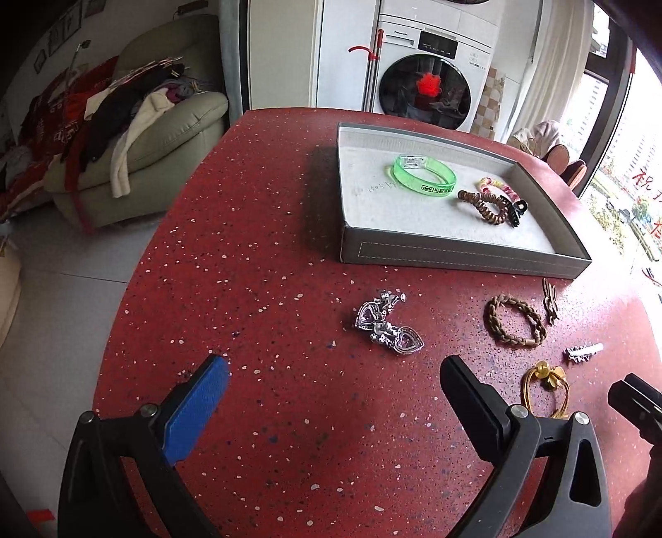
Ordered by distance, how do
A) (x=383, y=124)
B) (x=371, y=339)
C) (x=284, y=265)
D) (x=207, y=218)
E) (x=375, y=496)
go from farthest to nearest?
1. (x=383, y=124)
2. (x=207, y=218)
3. (x=284, y=265)
4. (x=371, y=339)
5. (x=375, y=496)

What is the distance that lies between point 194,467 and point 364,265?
0.180 m

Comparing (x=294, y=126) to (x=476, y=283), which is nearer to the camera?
(x=476, y=283)

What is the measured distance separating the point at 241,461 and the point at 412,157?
0.331 meters

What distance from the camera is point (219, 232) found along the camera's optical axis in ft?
0.675

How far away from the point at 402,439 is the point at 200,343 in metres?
0.136

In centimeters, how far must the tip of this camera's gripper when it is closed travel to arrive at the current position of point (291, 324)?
4.0

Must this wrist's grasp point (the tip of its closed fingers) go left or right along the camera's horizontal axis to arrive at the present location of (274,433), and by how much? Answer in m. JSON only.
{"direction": "left", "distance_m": 0.032}

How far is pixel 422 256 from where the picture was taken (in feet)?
0.591

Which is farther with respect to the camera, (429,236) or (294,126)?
(294,126)

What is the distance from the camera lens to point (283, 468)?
10.7 centimetres

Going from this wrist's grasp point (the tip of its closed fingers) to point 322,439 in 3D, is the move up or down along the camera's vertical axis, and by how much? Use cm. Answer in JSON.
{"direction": "down", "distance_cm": 4.9}

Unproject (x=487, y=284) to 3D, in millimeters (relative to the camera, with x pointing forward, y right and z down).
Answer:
(189, 130, 1)

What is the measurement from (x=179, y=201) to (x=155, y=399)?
0.203 metres

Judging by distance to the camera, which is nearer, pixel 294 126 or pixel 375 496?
pixel 375 496

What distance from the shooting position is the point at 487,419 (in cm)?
6.4

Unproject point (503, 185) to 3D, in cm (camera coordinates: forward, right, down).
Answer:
(28.7, 24.3, -14.0)

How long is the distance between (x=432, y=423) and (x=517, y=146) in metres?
1.262

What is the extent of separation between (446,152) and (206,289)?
1.127ft

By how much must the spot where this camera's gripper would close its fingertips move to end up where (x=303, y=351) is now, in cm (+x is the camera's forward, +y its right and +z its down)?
(1.8, -1.8, 0.6)

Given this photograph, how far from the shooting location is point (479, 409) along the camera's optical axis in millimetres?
70

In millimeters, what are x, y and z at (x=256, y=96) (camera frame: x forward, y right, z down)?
(824, -326, -783)

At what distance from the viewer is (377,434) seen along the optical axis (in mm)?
122

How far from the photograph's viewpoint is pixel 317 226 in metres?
0.213

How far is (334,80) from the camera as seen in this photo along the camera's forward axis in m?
0.999

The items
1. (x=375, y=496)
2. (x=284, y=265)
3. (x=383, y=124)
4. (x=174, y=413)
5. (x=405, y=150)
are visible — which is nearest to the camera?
(x=174, y=413)

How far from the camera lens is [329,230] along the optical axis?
0.692ft
